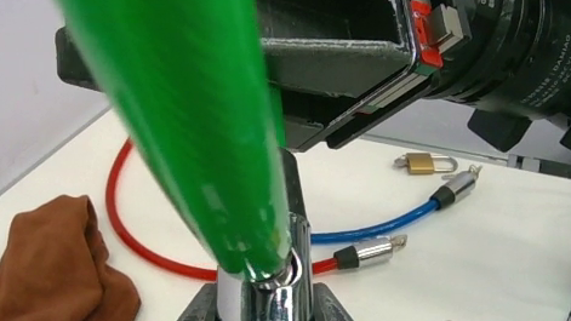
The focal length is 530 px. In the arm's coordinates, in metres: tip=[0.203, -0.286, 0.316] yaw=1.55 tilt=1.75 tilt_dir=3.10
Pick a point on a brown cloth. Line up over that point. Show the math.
Brown cloth: at (61, 296)
Spot straight below the gripper: below the image
Error right in the image ≈ -0.243 m
Error up in the image ≈ 0.261 m
Image right, in the arm's axes = (cos(yaw), sin(yaw)) = (cos(1.55), sin(1.55)) = (0.021, 1.000)
Image up, in the arm's axes = (-sin(yaw), cos(yaw)) = (-1.000, 0.021)
Move = error right · image right + error up · image up = -0.243 · (0.021, 1.000) + 0.261 · (-1.000, 0.021) = (-0.266, -0.238) m
Goal = tip + move = (0.203, -0.286) + (-0.266, -0.238) = (-0.063, -0.524) m
Length of the move = √((-0.266)² + (-0.238)²) = 0.357 m
Lined up to begin with (within 0.02 m)? 0.357 ≥ 0.02, so no
